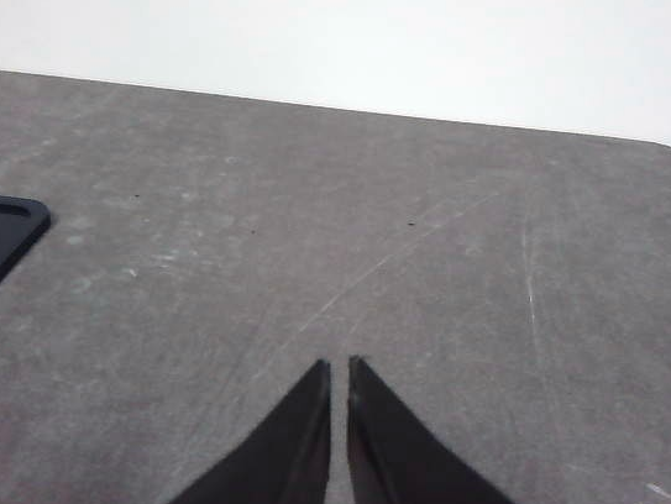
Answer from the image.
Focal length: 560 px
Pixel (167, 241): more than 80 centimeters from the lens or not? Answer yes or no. No
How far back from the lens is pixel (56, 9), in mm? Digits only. 648
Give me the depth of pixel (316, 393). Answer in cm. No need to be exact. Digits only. 11
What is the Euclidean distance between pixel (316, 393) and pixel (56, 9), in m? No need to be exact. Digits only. 0.70
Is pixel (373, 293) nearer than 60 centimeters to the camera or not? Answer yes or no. Yes
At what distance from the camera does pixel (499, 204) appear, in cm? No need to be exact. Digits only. 52
